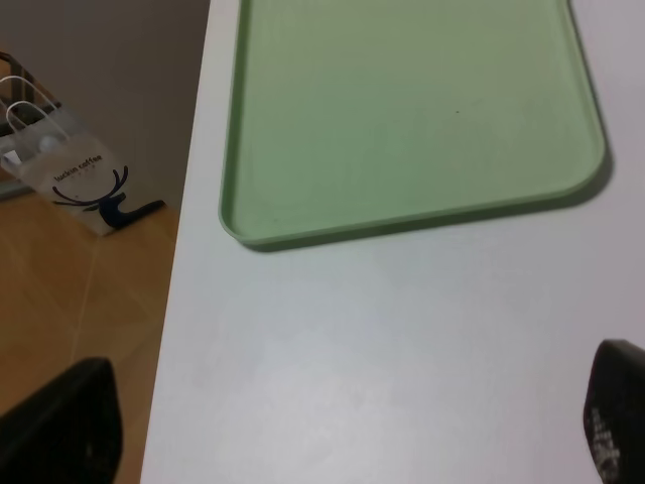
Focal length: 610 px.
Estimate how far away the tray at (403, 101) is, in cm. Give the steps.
True size: about 25.7 cm
Edges: (229, 125), (602, 125)
Apparent size = 602 - 229 = 373 px
Distance = focal length * true size / apparent size = 610 * 25.7 / 373 = 42.0 cm
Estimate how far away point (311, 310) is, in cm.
38.2
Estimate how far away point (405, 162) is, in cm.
40.8
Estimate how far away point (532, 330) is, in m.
0.335
